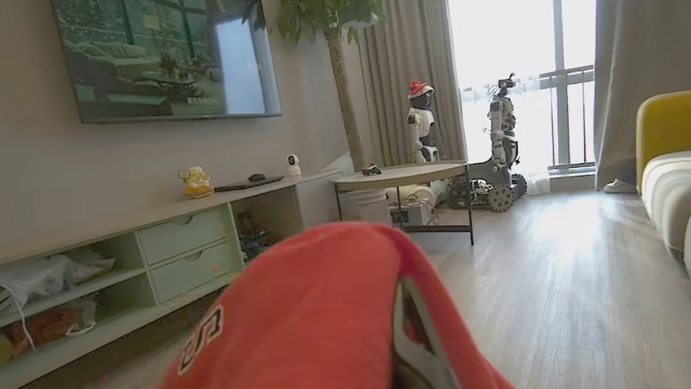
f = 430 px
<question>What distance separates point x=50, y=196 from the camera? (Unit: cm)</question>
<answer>169.3 cm</answer>
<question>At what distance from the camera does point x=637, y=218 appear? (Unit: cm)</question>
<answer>230.4 cm</answer>
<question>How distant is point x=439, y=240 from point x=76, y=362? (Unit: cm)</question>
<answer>186.2 cm</answer>
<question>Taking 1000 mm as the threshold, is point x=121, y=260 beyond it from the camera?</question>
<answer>yes</answer>
